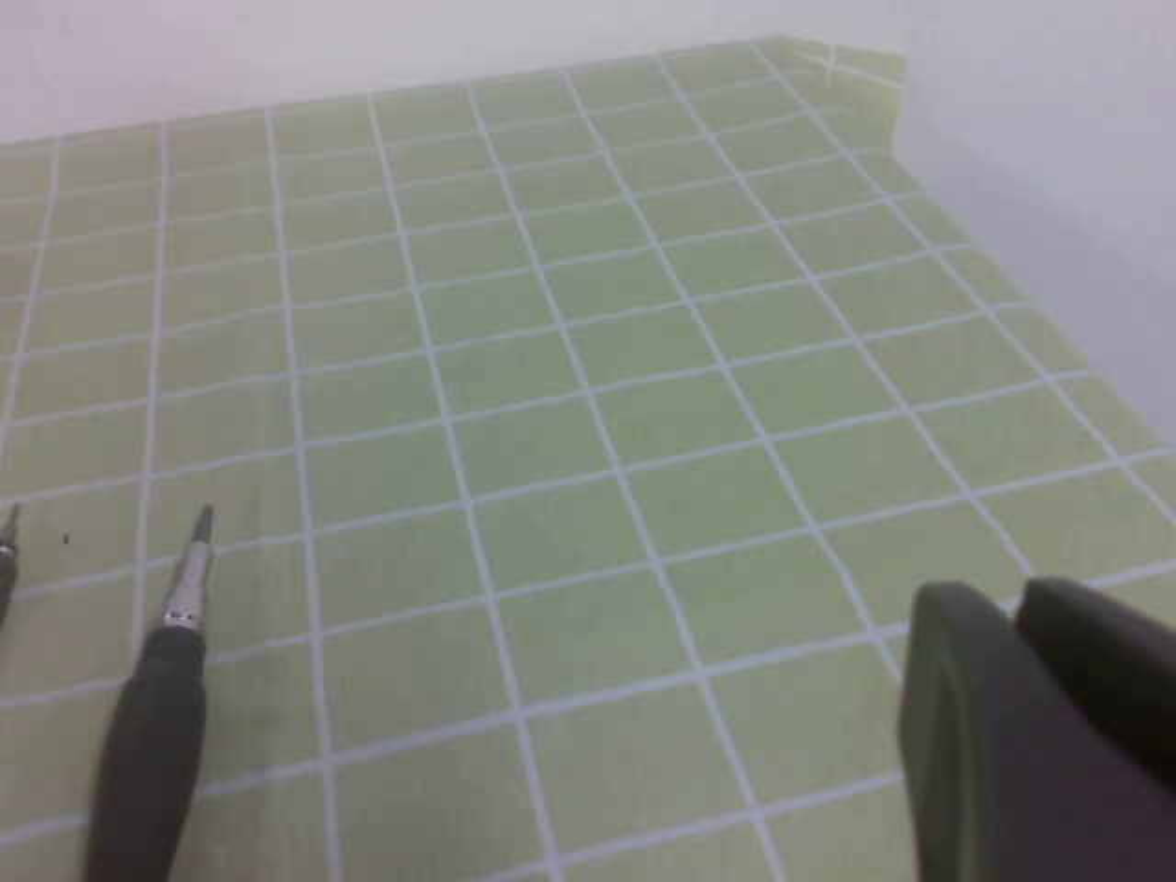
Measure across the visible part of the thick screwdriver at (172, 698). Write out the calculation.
True size ≈ 2.3 cm
Edge pixels: (123, 689), (206, 705)
Apparent size = √((206 - 123)² + (705 - 689)²) = 85 px
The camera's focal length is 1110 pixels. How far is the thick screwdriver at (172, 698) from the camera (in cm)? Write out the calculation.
Distance from the camera = focal length · true size / apparent size = 1110 · 2.3 / 85 = 30.0 cm
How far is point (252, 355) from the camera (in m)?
0.404
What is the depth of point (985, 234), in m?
0.658
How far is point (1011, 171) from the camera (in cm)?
63.0
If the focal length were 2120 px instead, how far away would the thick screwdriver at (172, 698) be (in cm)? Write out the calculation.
Distance from the camera = focal length · true size / apparent size = 2120 · 2.3 / 85 = 57.4 cm
